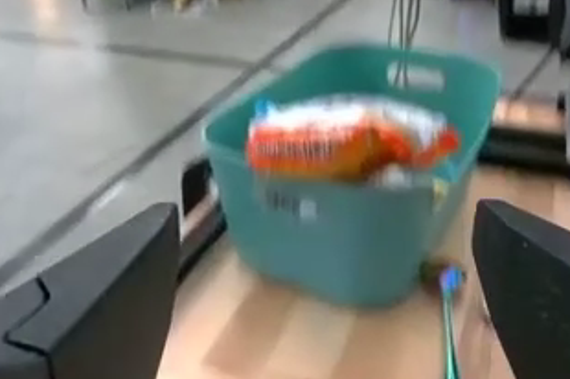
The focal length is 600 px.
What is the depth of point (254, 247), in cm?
46.8
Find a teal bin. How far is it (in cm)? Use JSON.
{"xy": [337, 238], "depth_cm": 41.1}
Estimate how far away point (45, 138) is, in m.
2.62
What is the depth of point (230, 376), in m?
0.40
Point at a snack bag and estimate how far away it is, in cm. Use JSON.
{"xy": [337, 137], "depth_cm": 35.8}
